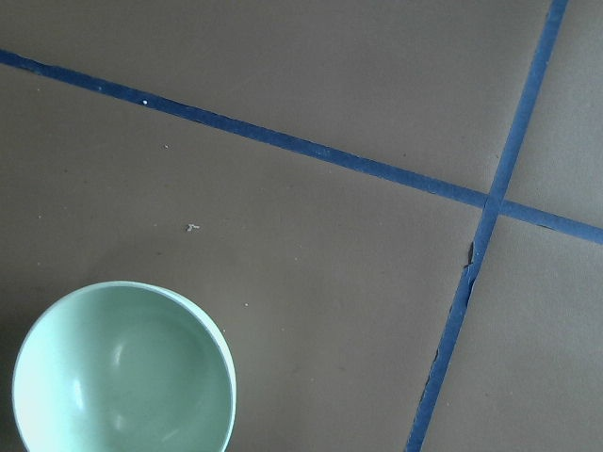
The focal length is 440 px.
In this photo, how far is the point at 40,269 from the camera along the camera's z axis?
1.036ft

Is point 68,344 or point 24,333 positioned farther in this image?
point 24,333

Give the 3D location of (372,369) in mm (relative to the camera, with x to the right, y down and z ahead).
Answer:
(48, 99, 298)

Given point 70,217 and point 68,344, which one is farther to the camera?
point 70,217

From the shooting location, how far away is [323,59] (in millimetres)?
298

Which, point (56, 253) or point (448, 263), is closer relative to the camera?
point (448, 263)

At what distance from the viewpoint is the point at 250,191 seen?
0.303 metres

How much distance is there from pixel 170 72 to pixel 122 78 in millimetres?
35

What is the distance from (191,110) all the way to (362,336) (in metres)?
0.197

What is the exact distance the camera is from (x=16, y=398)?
0.261 m

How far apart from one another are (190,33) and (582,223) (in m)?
0.296

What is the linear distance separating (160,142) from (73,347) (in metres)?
0.148

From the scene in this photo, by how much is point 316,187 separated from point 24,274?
0.221 m

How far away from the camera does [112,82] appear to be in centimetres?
30.9

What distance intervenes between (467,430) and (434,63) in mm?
249

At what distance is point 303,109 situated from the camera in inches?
11.79

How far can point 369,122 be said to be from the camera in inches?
11.67

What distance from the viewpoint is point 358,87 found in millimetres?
297

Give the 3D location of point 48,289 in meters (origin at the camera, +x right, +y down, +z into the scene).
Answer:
(-0.185, 0.047, 0.316)

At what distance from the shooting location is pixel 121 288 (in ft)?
0.869

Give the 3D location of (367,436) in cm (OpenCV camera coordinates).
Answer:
(4.5, 14.6, 29.9)
